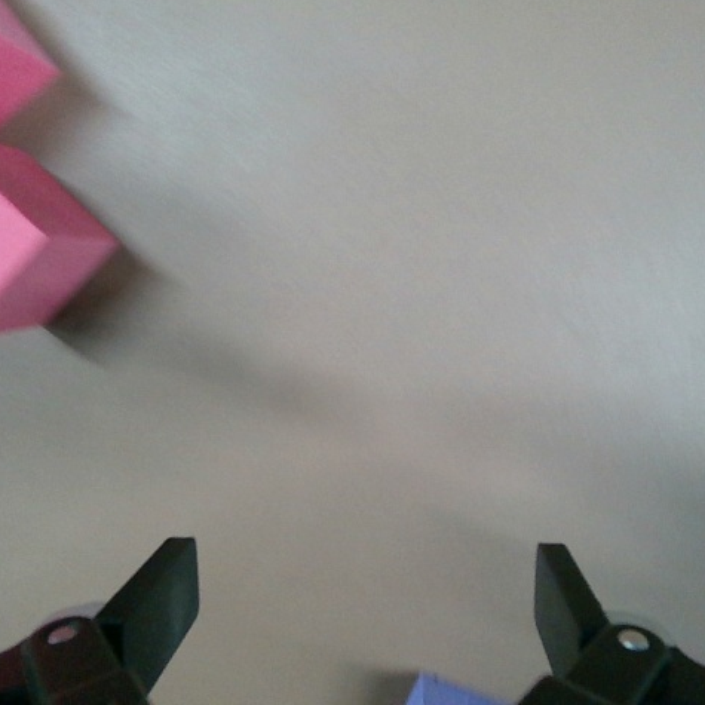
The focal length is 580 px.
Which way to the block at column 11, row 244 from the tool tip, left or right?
Looks like left.
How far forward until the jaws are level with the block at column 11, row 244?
The block at column 11, row 244 is 6.9 cm ahead.
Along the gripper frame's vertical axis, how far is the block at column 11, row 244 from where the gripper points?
Go 10.0 cm up.
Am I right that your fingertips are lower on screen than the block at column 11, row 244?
Yes.
